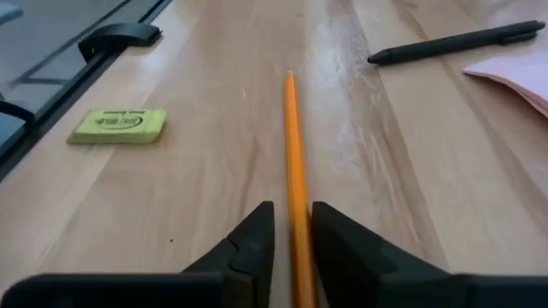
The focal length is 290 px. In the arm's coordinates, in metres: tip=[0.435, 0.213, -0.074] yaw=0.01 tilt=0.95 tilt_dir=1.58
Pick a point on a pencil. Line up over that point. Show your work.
Pencil: pixel (295, 181)
Spot straight below the gripper: (291, 213)
Offset right in the image ~ 0.002 m
Offset up in the image ~ 0.015 m
Image right, in the arm's axes = (cos(yaw), sin(yaw)) = (cos(0.01), sin(0.01)) = (1.000, 0.010)
Image up, in the arm's axes = (-sin(yaw), cos(yaw)) = (-0.010, 1.000)
Move = offset right * image right + offset up * image up = 0.002 * (1.000, 0.010) + 0.015 * (-0.010, 1.000) = (0.002, 0.015) m
New position = tip + move = (0.435, 0.213) + (0.002, 0.015) = (0.437, 0.228) m
Distance to move = sqrt(0.002**2 + 0.015**2) = 0.015 m
Lined up before moving (within 0.02 m)? 0.015 < 0.02, so yes
